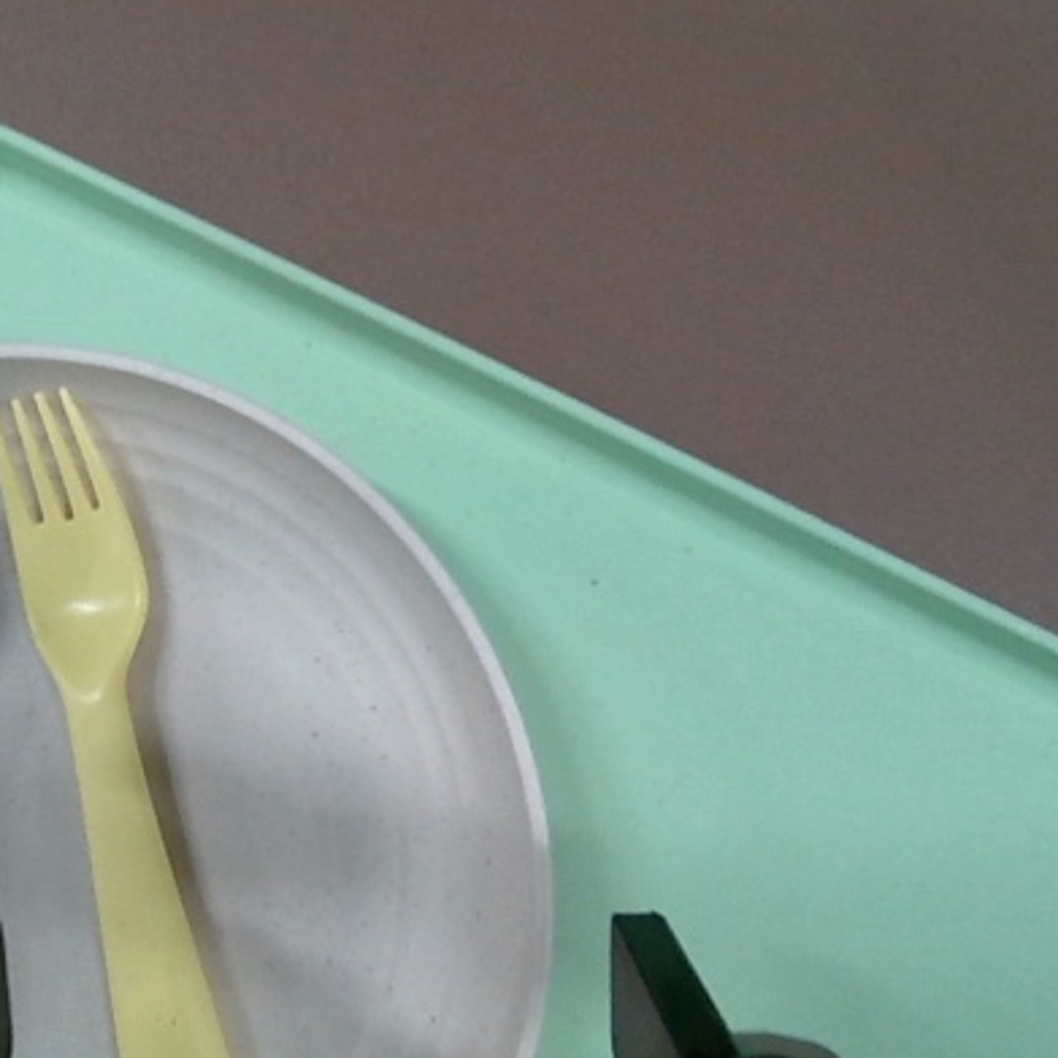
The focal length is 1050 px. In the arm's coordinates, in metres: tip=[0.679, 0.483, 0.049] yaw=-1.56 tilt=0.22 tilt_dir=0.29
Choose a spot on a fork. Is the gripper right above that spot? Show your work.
Fork: pixel (77, 542)
Going straight down, the gripper lands at: (336, 885)
Offset right in the image ≈ -0.045 m
Offset up in the image ≈ 0.066 m
Image right, in the arm's axes = (cos(yaw), sin(yaw)) = (cos(-1.56), sin(-1.56)) = (0.011, -1.000)
Image up, in the arm's axes = (-sin(yaw), cos(yaw)) = (1.000, 0.011)
Move = offset right * image right + offset up * image up = -0.045 * (0.011, -1.000) + 0.066 * (1.000, 0.011) = (0.066, 0.046) m
Goal = tip + move = (0.679, 0.483) + (0.066, 0.046) = (0.745, 0.529) m
Distance to move = sqrt(0.066^2 + 0.046^2) = 0.080 m
Lined up (within 0.02 m)? 0.080 >= 0.02, so no
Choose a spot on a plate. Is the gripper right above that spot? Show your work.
Plate: pixel (334, 745)
Going straight down, the gripper lands at: (336, 885)
Offset right in the image ≈ 0.000 m
Offset up in the image ≈ 0.028 m
Image right, in the arm's axes = (cos(yaw), sin(yaw)) = (cos(-1.56), sin(-1.56)) = (0.011, -1.000)
Image up, in the arm's axes = (-sin(yaw), cos(yaw)) = (1.000, 0.011)
Move = offset right * image right + offset up * image up = 0.000 * (0.011, -1.000) + 0.028 * (1.000, 0.011) = (0.028, 0.000) m
Goal = tip + move = (0.679, 0.483) + (0.028, 0.000) = (0.707, 0.483) m
Distance to move = sqrt(0.028^2 + 0.000^2) = 0.028 m
Lined up (within 0.02 m)? 0.028 >= 0.02, so no
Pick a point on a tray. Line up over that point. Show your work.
Tray: pixel (934, 840)
Going straight down, the gripper lands at: (336, 885)
Offset right in the image ≈ 0.117 m
Offset up in the image ≈ 0.007 m
Image right, in the arm's axes = (cos(yaw), sin(yaw)) = (cos(-1.56), sin(-1.56)) = (0.011, -1.000)
Image up, in the arm's axes = (-sin(yaw), cos(yaw)) = (1.000, 0.011)
Move = offset right * image right + offset up * image up = 0.117 * (0.011, -1.000) + 0.007 * (1.000, 0.011) = (0.008, -0.117) m
Goal = tip + move = (0.679, 0.483) + (0.008, -0.117) = (0.687, 0.366) m
Distance to move = sqrt(0.008^2 + (-0.117)^2) = 0.117 m
Lined up already (within 0.02 m)? 0.117 >= 0.02, so no
